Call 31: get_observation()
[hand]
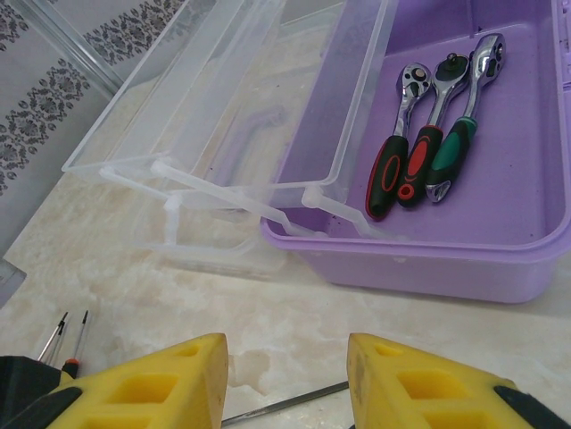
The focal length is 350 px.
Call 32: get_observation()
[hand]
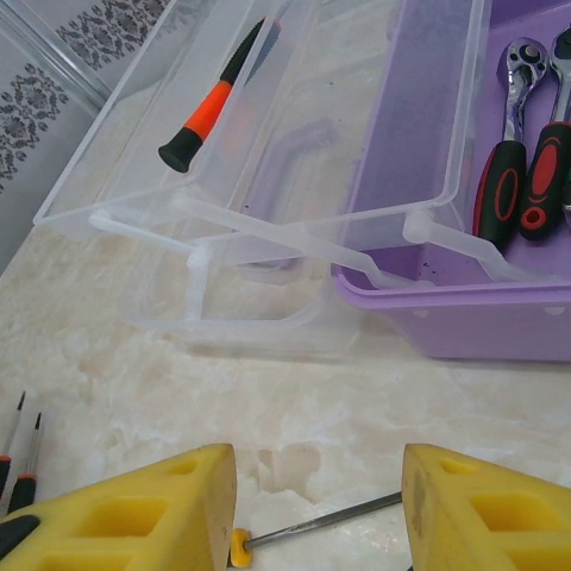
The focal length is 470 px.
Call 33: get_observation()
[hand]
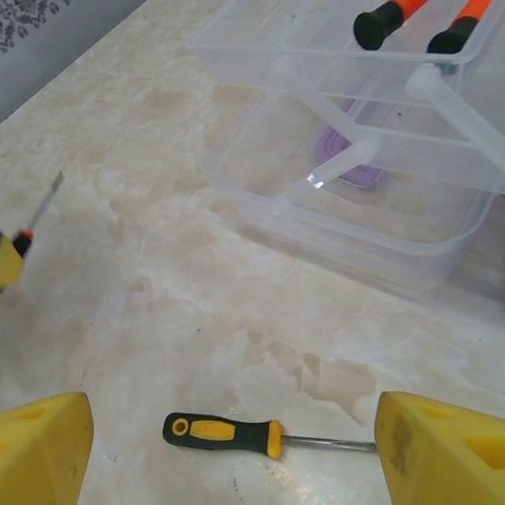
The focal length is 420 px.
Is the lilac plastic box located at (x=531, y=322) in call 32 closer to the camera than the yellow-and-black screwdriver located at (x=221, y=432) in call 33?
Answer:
Yes
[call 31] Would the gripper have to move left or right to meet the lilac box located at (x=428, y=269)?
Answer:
Right
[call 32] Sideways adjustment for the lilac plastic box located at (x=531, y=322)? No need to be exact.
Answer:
Right by 3 inches
